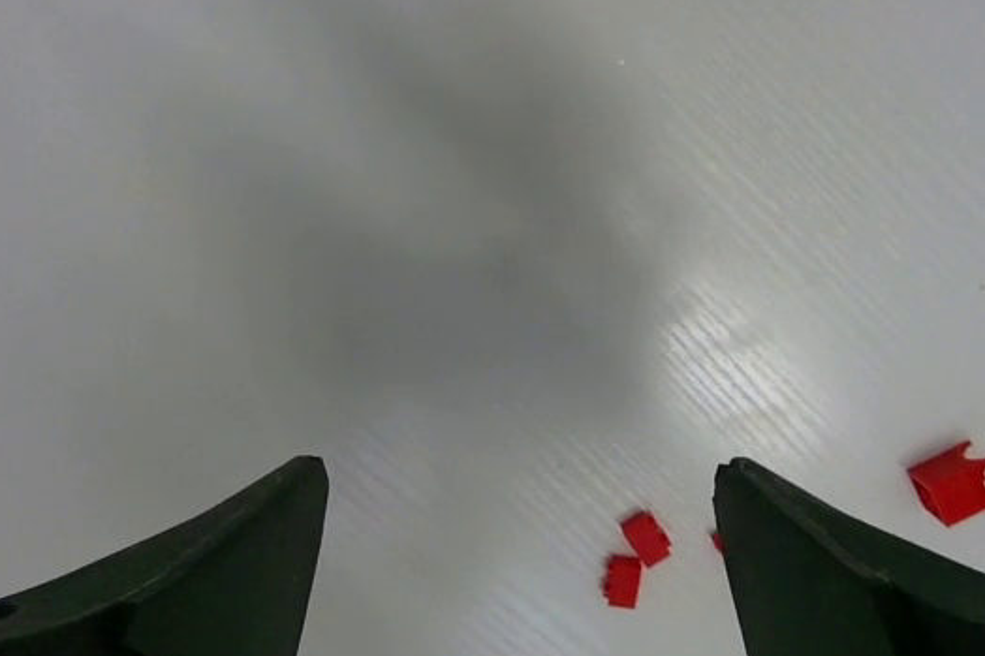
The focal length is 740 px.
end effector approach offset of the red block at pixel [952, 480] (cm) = 4.3
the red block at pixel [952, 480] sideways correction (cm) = right 13.8
